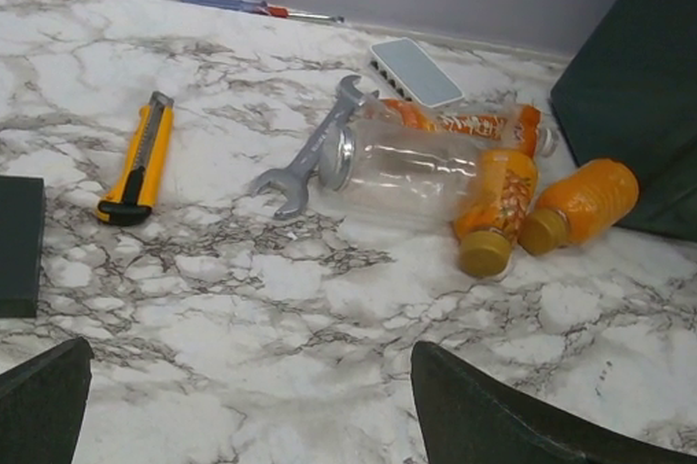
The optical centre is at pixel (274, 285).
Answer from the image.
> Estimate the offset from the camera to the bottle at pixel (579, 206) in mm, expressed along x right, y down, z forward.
[276, -71, 483]
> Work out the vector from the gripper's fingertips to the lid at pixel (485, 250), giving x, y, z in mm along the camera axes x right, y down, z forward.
[180, -48, 294]
